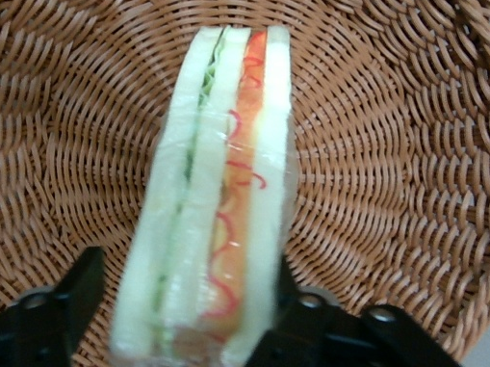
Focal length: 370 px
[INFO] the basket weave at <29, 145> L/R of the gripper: left
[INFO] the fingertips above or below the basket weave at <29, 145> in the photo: below
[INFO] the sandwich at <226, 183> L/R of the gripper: right
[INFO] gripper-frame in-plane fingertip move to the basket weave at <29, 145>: left by 10 cm, up by 4 cm
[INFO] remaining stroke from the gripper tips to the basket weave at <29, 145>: 6 cm
